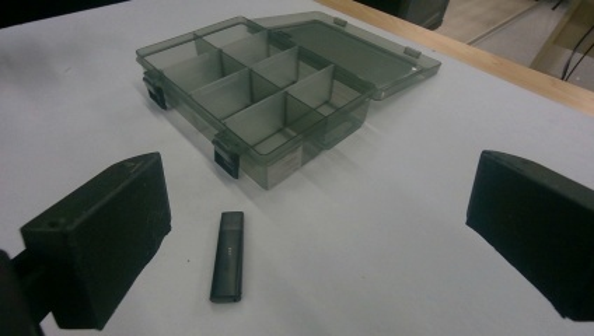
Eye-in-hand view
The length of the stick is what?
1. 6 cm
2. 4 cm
1. 6 cm

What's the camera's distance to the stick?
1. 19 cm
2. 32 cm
1. 19 cm

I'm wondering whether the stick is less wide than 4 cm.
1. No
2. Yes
2. Yes

